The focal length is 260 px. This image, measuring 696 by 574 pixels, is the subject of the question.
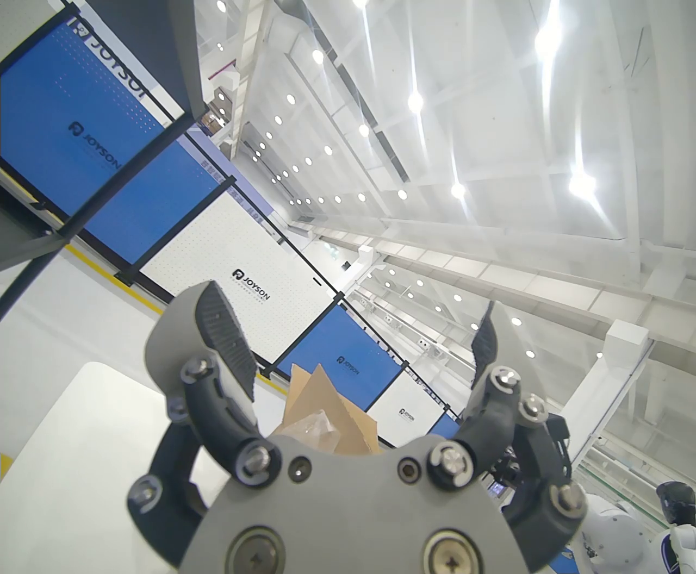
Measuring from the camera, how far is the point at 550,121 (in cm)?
540.0

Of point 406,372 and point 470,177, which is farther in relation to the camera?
point 470,177

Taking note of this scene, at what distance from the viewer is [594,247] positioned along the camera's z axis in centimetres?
669.9

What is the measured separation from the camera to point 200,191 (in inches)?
80.31

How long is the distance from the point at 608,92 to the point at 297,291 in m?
6.675

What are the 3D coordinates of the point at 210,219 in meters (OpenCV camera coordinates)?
(-1.210, -0.559, 2.123)

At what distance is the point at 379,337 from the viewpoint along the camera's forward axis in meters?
3.176

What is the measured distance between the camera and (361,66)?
760.7cm

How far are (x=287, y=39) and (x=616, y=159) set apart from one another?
33.801ft

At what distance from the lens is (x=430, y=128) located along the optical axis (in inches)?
300.32

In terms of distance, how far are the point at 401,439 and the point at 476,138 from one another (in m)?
7.481

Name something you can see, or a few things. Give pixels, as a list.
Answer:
- box [327,402]

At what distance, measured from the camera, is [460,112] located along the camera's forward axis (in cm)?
670.1

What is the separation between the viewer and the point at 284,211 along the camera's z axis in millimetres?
12859

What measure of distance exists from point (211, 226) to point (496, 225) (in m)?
8.737

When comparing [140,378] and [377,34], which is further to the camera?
[377,34]

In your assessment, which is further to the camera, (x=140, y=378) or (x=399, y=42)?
(x=399, y=42)

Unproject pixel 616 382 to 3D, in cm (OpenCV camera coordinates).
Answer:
(627.4, 230.7, 578.8)
